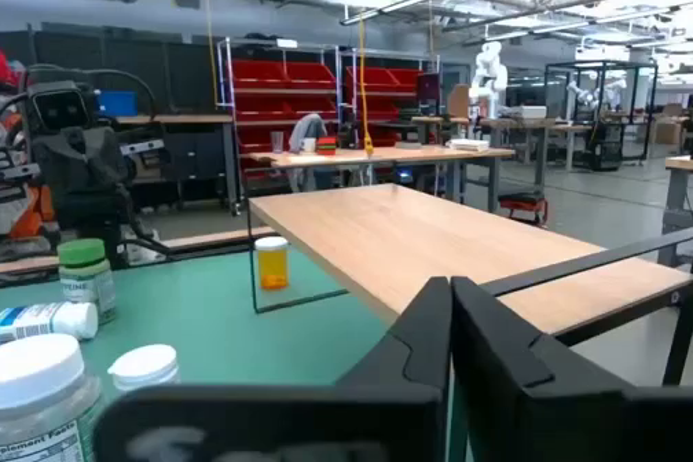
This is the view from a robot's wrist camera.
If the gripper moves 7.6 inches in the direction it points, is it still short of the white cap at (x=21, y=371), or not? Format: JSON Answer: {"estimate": false}
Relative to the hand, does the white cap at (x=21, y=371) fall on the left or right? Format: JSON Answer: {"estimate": "left"}
